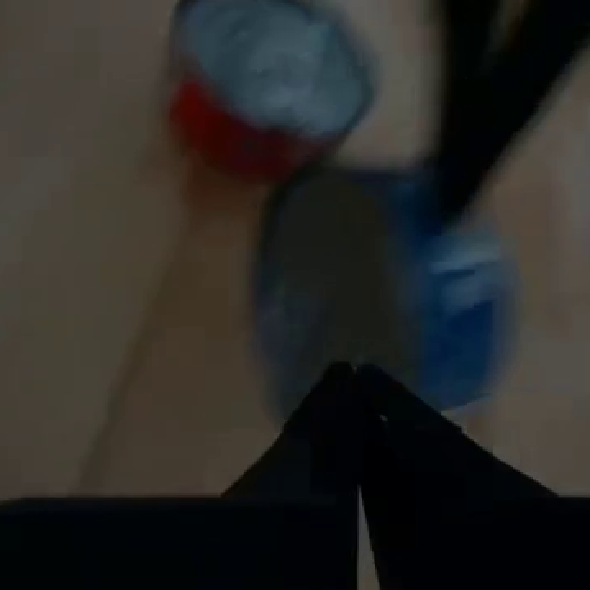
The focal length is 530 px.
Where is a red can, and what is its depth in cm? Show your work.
Pixel: (271, 99)
Endpoints: (176, 90), (371, 90)
Size in the image = 371 − 176 = 195 px
Actual size ≈ 7.7 cm
Distance = focal length × actual size / size in the image = 530 × 7.7 / 195 = 20.9 cm
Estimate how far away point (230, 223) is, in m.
0.201
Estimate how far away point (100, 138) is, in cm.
19.6
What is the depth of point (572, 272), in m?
0.267
